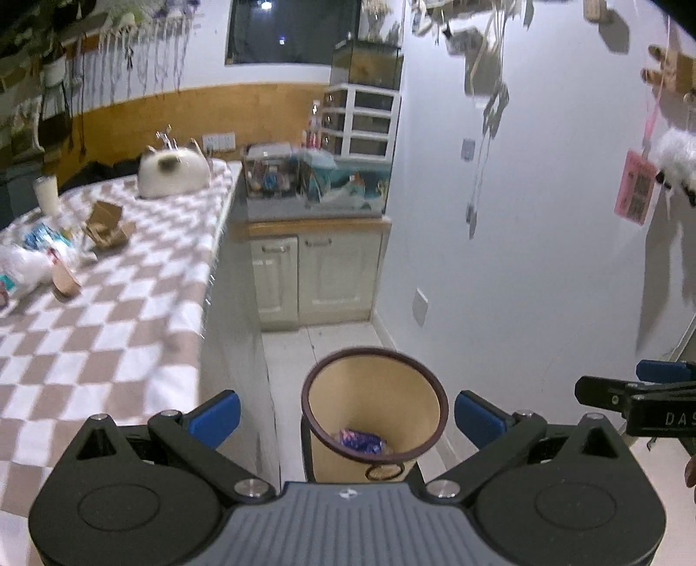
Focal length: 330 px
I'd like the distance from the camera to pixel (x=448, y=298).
94.1 cm, roughly.
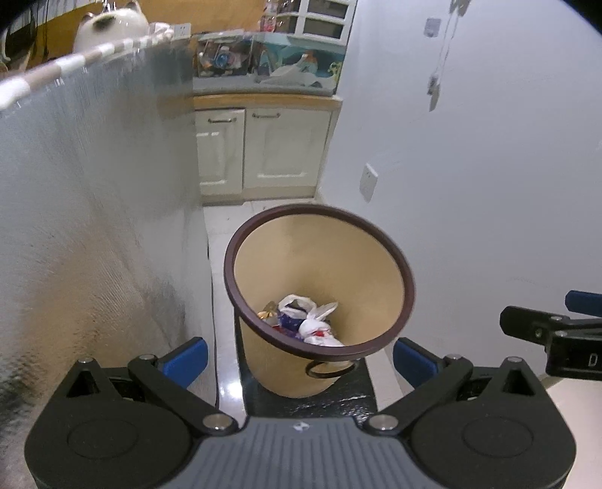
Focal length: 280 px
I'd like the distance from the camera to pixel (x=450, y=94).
47.1 cm, roughly.
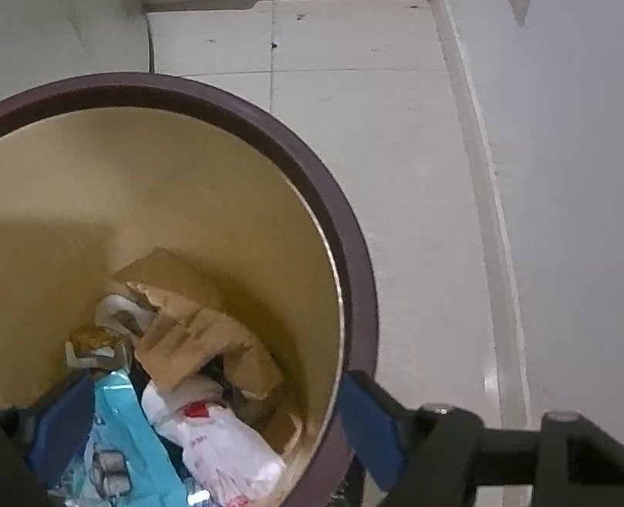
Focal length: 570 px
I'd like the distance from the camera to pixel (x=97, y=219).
33.6 cm, roughly.
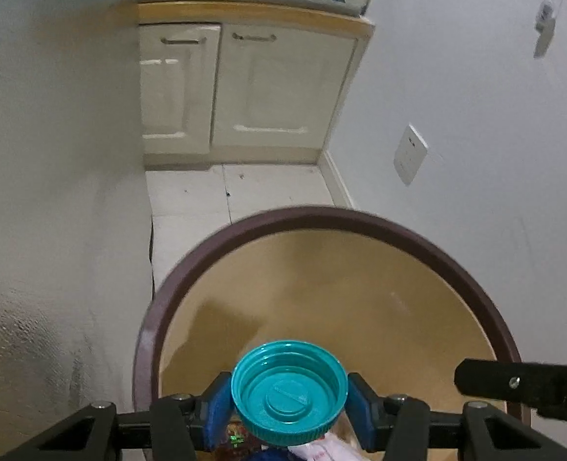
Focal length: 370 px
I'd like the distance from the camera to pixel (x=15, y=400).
16.6 cm, roughly.
